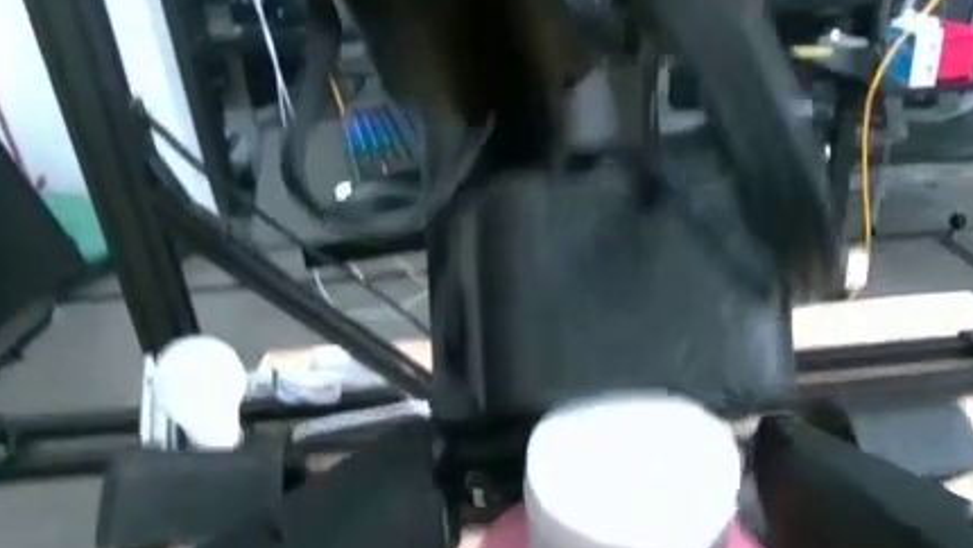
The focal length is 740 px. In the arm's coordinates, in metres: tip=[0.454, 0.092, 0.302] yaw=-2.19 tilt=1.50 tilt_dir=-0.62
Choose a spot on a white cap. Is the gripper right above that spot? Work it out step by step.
White cap: pixel (630, 492)
Going straight down, the gripper lands at: (608, 440)
Error right in the picture ≈ 0.001 m
Error up in the picture ≈ -0.014 m
Picture right, in the arm's axes = (cos(yaw), sin(yaw)) = (cos(-2.19), sin(-2.19)) = (-0.580, -0.814)
Picture up, in the arm's axes = (-sin(yaw), cos(yaw)) = (0.814, -0.580)
Move = error right × picture right + error up × picture up = 0.001 × (-0.580, -0.814) + (-0.014) × (0.814, -0.580) = (-0.012, 0.007) m
Target = tip + move = (0.454, 0.092) + (-0.012, 0.007) = (0.442, 0.099) m
Distance to move = √((-0.012)² + 0.007²) = 0.014 m
Lined up (within 0.02 m)? 0.014 < 0.02, so yes
